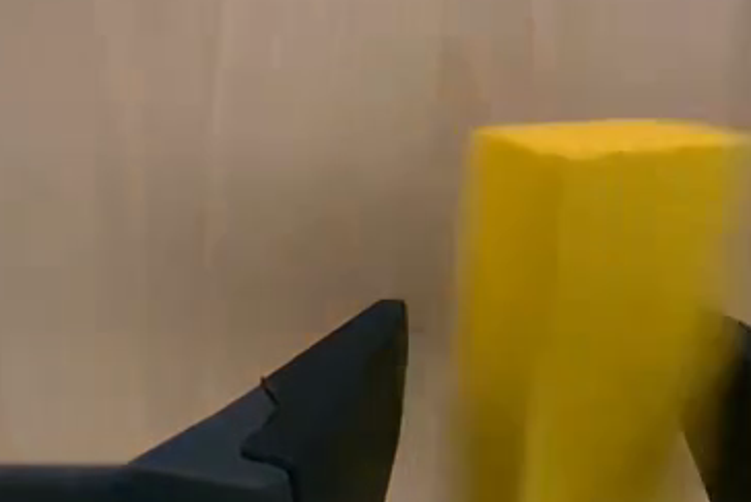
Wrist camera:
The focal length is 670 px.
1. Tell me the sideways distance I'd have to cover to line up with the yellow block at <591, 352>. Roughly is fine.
5mm right
